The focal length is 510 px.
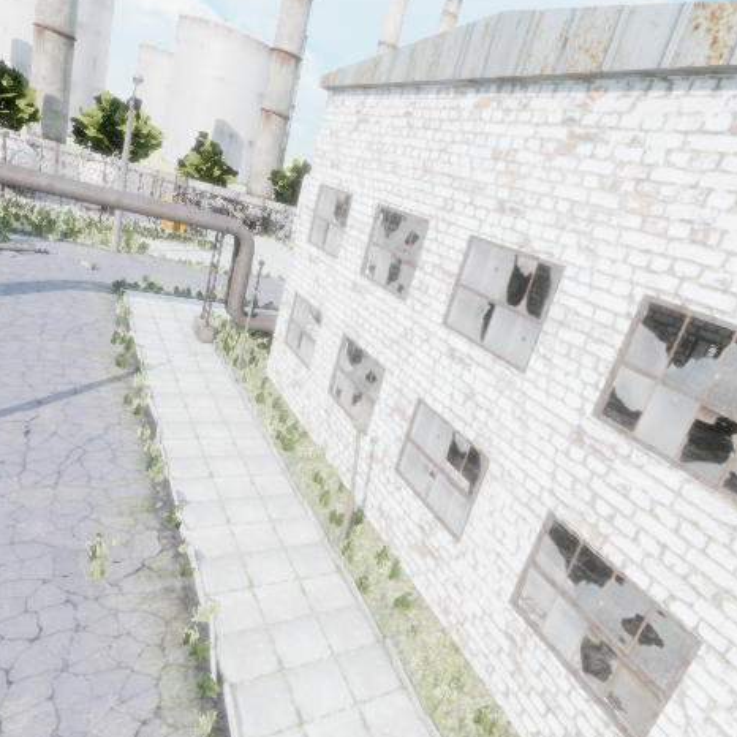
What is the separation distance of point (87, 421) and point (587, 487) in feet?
43.7

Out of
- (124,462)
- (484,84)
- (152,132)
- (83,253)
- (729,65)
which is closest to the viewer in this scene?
(729,65)

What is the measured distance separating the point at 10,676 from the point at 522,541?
832cm

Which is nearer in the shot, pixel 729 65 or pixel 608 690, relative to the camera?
pixel 729 65

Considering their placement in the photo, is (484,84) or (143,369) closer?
(484,84)

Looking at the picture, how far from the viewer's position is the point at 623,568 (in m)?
7.37

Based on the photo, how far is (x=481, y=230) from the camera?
35.1ft

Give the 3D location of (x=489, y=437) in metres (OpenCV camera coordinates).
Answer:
(2.47, 1.39, 10.04)

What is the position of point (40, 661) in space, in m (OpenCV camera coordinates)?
(-5.02, 4.54, 8.34)

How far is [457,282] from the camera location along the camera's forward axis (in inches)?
445

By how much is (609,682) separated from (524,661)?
8.52 ft

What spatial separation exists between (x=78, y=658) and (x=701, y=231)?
11.5 meters

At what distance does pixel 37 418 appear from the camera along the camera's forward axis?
47.5 feet

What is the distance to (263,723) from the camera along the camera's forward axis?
8.14 meters

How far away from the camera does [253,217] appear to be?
63.4m

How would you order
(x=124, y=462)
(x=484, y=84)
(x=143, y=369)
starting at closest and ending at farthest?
(x=484, y=84), (x=124, y=462), (x=143, y=369)

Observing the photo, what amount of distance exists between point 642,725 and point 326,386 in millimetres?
11661

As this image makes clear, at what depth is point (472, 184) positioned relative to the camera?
11.1m

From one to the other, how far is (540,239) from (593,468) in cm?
429

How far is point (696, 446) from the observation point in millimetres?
11788

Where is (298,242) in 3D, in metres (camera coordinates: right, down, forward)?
(-2.59, -4.79, 19.60)

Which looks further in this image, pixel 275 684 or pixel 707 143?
pixel 275 684

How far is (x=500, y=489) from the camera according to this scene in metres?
9.68
